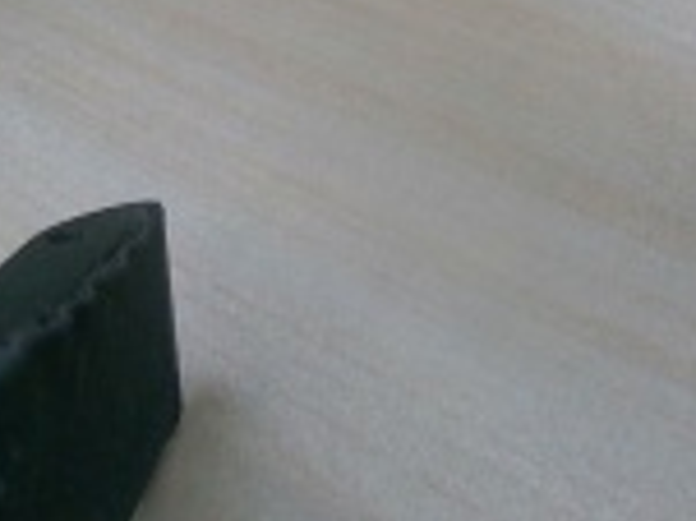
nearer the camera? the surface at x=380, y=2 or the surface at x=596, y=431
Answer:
the surface at x=596, y=431
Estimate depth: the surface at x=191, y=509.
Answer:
105 millimetres
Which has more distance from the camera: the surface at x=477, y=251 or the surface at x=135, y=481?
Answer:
the surface at x=477, y=251
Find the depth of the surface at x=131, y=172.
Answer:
126 millimetres
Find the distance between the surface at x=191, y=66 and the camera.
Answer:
133 millimetres
